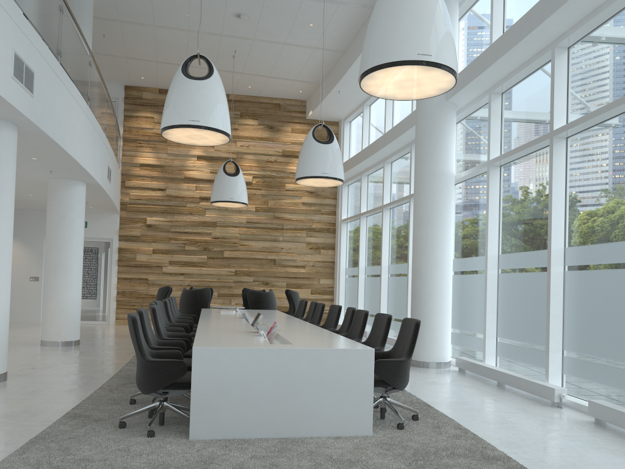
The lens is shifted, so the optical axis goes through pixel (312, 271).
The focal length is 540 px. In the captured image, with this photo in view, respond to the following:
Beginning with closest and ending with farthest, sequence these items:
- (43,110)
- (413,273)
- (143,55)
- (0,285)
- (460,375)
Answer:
1. (0,285)
2. (43,110)
3. (460,375)
4. (413,273)
5. (143,55)

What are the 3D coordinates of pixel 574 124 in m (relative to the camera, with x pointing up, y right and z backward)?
(1.66, 2.94, -6.07)

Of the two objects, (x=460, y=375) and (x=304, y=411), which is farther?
(x=460, y=375)

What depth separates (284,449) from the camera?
4.09 m

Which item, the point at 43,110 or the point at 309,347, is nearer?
the point at 309,347

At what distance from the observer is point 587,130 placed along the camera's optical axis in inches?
240

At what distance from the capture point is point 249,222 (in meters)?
15.6

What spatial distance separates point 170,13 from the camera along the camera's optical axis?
1099cm

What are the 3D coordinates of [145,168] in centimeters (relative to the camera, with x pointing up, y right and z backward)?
(292, -469, -1522)

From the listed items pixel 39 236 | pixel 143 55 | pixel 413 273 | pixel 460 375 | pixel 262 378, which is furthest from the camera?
pixel 39 236

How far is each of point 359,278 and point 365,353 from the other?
9.70 m

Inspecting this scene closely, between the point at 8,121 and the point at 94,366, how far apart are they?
11.3ft

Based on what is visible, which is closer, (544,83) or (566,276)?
(566,276)

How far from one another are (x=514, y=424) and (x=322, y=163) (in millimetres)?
5534

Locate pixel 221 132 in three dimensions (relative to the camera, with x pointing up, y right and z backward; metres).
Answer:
(1.71, -1.11, -6.64)

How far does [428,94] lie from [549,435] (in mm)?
3286

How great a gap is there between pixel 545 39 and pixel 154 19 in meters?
8.15

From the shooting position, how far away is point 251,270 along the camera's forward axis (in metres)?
15.6

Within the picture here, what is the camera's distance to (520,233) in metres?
7.45

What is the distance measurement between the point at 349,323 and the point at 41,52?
5.14m

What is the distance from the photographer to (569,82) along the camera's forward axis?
6482mm

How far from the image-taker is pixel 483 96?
8.30 metres

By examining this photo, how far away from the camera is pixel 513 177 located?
7692 millimetres
